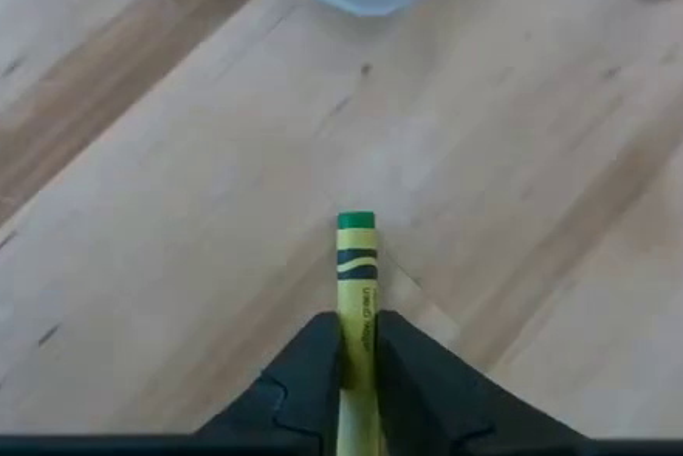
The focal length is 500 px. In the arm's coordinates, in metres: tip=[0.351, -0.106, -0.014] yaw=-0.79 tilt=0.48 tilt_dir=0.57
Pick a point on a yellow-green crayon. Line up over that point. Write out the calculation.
Yellow-green crayon: at (355, 278)
Where the gripper would land: (361, 339)
Offset right in the picture ≈ -0.003 m
Offset up in the picture ≈ 0.013 m
Picture right, in the arm's axes = (cos(yaw), sin(yaw)) = (cos(-0.79), sin(-0.79)) = (0.704, -0.710)
Picture up, in the arm's axes = (-sin(yaw), cos(yaw)) = (0.710, 0.704)
Move = offset right * picture right + offset up * picture up = -0.003 * (0.704, -0.710) + 0.013 * (0.710, 0.704) = (0.007, 0.011) m
Goal = tip + move = (0.351, -0.106) + (0.007, 0.011) = (0.358, -0.095) m
Distance to move = sqrt(0.007^2 + 0.011^2) = 0.013 m
Lined up already (within 0.02 m)? 0.013 < 0.02, so yes
